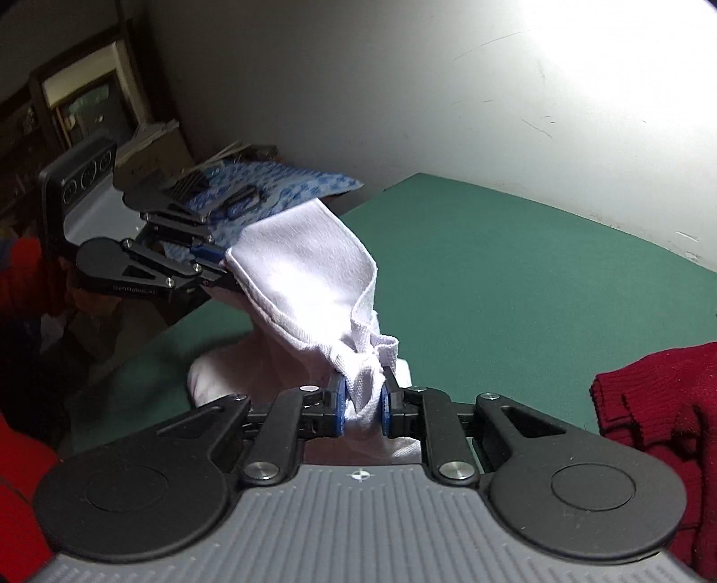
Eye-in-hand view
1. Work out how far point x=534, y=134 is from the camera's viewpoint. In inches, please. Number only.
17
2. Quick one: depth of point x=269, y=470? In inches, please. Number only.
2
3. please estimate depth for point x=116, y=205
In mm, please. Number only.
232
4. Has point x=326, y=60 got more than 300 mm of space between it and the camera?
Yep
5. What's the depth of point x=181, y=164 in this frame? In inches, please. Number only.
47
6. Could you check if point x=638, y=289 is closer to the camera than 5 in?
Nope
